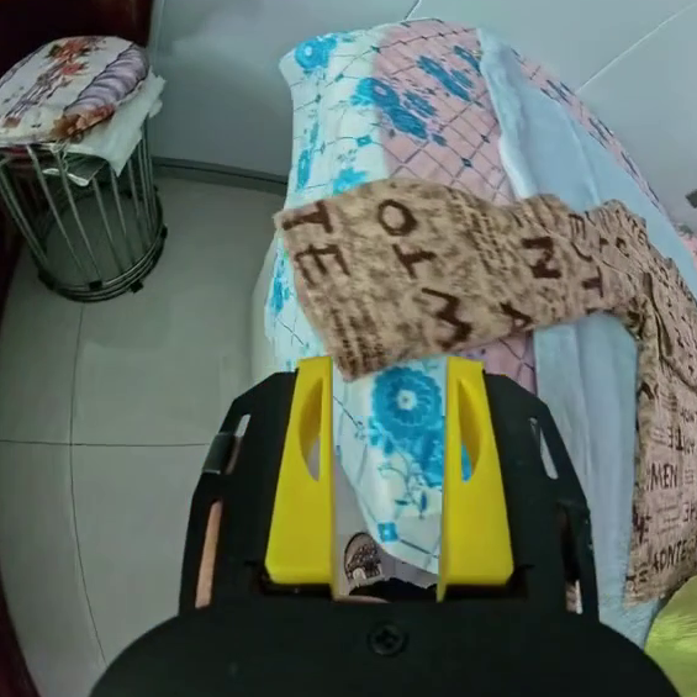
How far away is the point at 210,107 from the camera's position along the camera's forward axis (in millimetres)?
1150

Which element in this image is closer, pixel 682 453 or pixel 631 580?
pixel 631 580

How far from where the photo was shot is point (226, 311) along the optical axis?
1.315 m

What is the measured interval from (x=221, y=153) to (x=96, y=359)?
1.011 meters

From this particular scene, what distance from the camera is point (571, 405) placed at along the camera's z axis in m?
0.332

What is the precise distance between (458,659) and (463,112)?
644 millimetres

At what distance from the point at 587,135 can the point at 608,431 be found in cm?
95.4

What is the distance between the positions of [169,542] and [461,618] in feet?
3.867

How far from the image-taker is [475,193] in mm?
406

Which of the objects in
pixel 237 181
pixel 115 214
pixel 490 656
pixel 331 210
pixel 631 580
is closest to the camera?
pixel 490 656

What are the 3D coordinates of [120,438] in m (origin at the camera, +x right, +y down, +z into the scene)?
(-0.761, 0.284, 1.000)

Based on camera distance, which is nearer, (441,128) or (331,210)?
(331,210)

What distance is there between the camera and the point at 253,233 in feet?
4.888

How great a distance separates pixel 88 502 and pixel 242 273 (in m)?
1.024

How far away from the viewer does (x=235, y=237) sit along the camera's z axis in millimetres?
1445

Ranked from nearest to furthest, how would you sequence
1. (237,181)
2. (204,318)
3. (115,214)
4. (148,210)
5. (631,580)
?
(631,580) → (115,214) → (148,210) → (204,318) → (237,181)

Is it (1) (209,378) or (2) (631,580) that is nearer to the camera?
(2) (631,580)

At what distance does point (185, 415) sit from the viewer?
3.667 feet

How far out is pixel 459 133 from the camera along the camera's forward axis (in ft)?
1.471

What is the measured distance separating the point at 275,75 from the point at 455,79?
0.864 m

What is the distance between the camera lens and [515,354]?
34.7 cm

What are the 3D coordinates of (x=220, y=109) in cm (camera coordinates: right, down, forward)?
(-52.9, -95.0, 116.7)

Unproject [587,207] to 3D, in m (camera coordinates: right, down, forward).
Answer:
(0.478, -0.295, 0.573)
